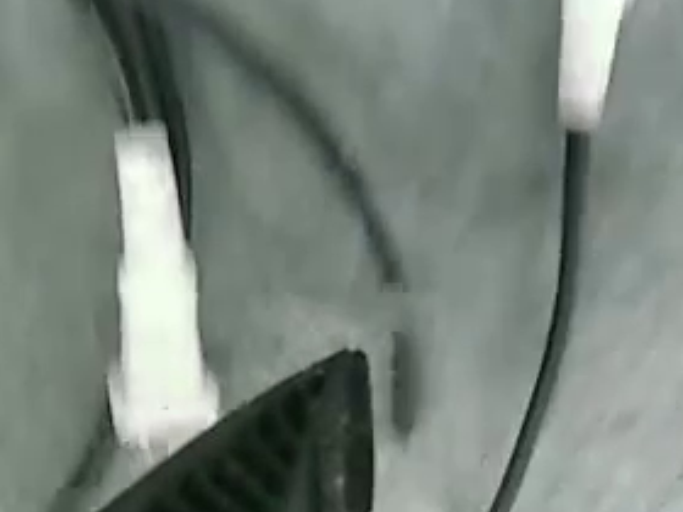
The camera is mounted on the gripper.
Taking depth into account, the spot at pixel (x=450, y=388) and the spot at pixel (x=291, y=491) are 3 in apart.
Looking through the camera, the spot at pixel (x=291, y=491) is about 4 in away.
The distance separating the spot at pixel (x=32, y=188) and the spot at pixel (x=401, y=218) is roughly 2 in.
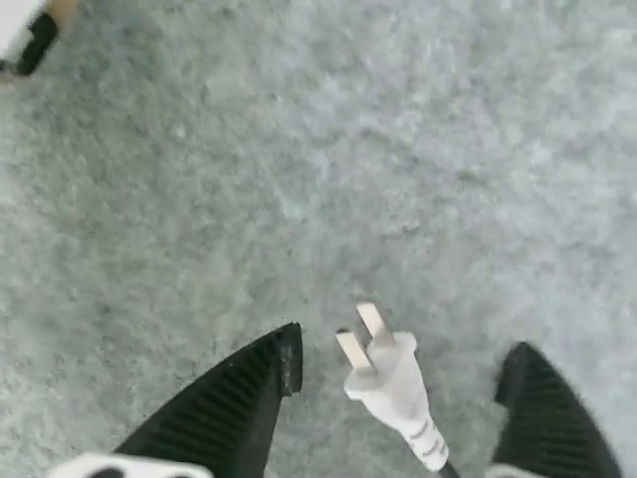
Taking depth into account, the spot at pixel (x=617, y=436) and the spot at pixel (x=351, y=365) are 4 in apart.
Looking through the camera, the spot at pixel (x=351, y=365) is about 6 in away.
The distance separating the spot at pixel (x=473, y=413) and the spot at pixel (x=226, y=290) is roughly 4 in.
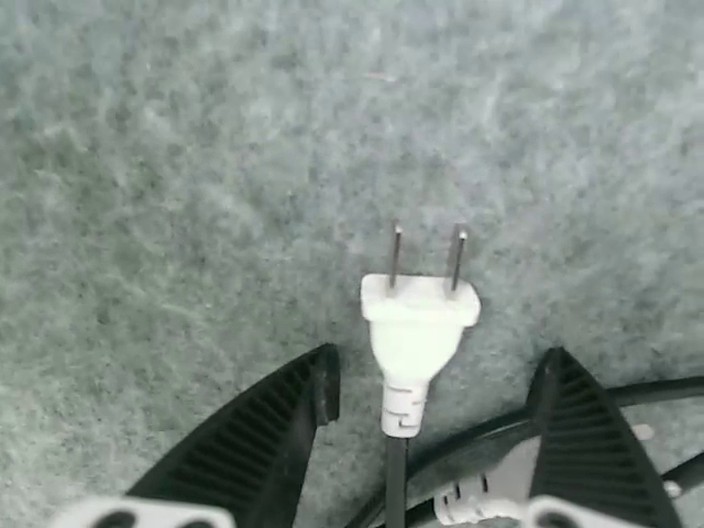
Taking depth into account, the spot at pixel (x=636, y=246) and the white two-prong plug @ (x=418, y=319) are 2 in apart.
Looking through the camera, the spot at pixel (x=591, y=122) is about 4 in away.
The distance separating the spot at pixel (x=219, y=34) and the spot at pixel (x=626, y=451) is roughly 4 in.
